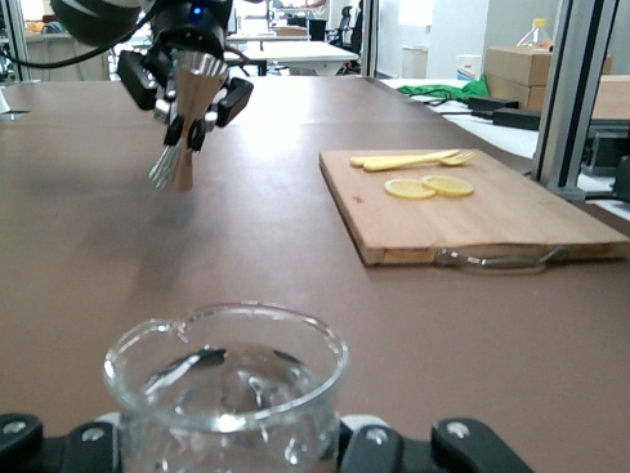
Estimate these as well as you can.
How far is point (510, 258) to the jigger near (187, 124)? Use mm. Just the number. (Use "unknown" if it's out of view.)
300

